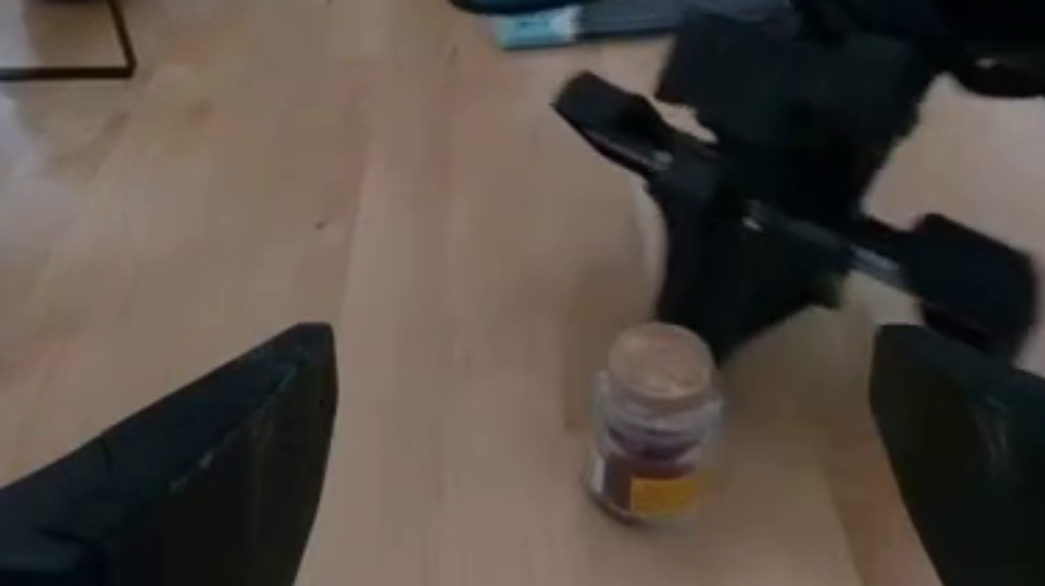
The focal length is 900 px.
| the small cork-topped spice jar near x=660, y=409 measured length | 6.0 cm |
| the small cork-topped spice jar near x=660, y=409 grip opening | 3.4 cm |
